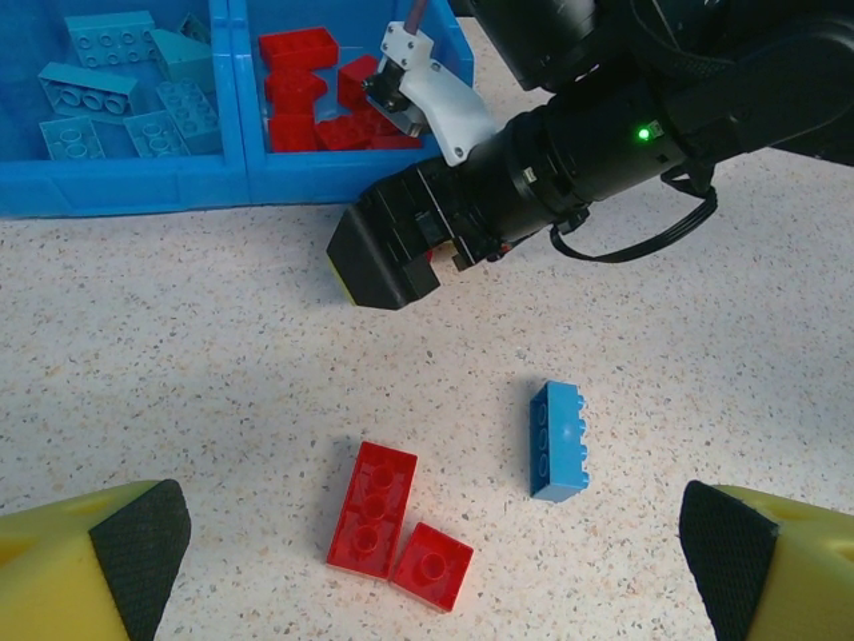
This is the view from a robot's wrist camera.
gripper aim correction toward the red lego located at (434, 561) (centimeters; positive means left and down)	[0.0, 15.1]
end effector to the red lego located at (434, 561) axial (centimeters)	10.7
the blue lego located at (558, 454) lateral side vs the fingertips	right
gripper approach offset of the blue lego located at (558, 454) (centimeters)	15.8
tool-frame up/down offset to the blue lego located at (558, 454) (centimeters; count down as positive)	12.6
